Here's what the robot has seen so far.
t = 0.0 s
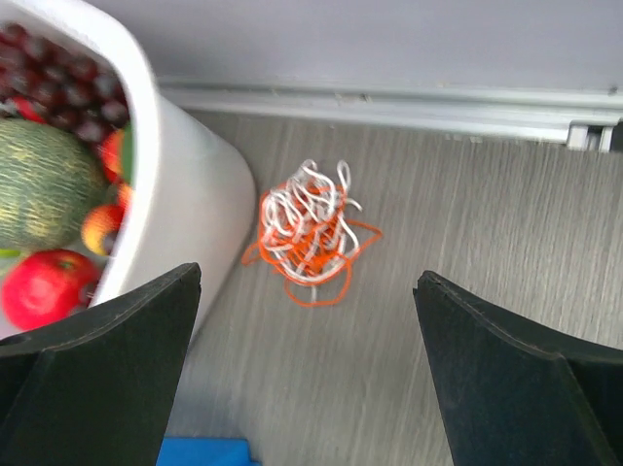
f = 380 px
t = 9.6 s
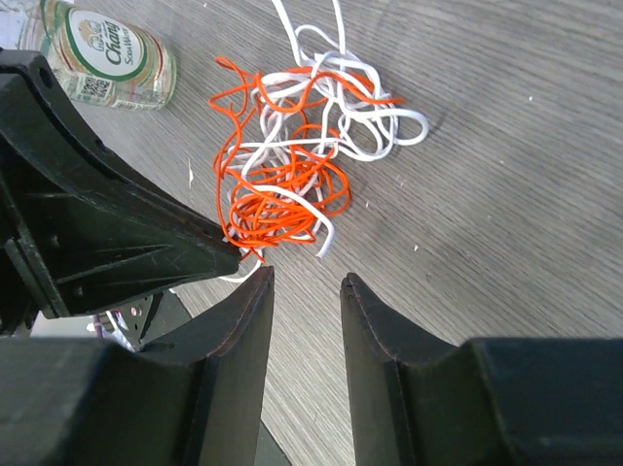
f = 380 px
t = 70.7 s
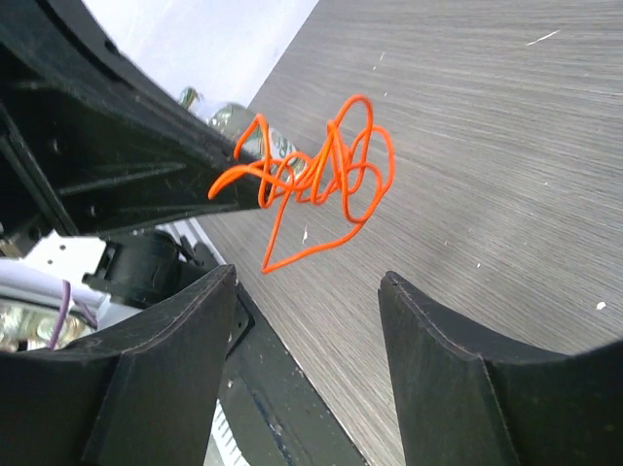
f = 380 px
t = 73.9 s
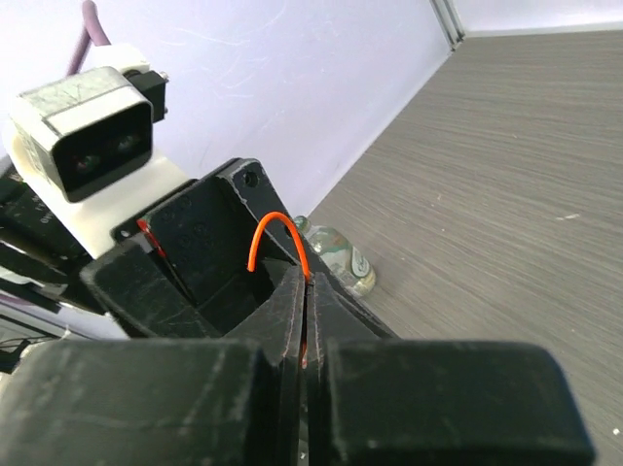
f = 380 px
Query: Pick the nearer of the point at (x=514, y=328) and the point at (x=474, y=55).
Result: That's the point at (x=514, y=328).
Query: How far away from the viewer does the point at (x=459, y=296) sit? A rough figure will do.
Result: 0.49 metres, roughly.
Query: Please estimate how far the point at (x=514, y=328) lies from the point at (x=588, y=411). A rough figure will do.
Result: Roughly 0.10 metres in a straight line.
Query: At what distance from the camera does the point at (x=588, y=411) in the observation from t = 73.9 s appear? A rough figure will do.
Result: 0.35 metres.
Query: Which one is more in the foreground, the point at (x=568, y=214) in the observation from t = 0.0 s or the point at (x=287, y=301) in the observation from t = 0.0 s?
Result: Closer: the point at (x=568, y=214) in the observation from t = 0.0 s
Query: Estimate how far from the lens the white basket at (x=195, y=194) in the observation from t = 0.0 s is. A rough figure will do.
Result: It's about 0.22 metres away.
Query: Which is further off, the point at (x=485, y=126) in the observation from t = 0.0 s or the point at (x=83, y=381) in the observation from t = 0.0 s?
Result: the point at (x=485, y=126) in the observation from t = 0.0 s
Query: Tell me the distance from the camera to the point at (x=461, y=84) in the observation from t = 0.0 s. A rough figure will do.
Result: Depth: 0.26 metres.
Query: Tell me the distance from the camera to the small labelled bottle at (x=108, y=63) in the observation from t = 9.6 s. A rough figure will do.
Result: Around 0.26 metres.
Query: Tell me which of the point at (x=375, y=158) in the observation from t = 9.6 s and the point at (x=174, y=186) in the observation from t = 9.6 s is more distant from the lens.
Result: It would be the point at (x=174, y=186) in the observation from t = 9.6 s.
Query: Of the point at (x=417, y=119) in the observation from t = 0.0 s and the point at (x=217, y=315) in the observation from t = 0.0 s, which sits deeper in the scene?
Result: The point at (x=217, y=315) in the observation from t = 0.0 s is more distant.
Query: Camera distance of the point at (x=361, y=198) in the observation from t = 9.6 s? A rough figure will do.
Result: It's about 0.20 metres away.
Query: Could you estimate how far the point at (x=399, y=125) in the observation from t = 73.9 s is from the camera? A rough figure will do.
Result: I'd say 0.78 metres.
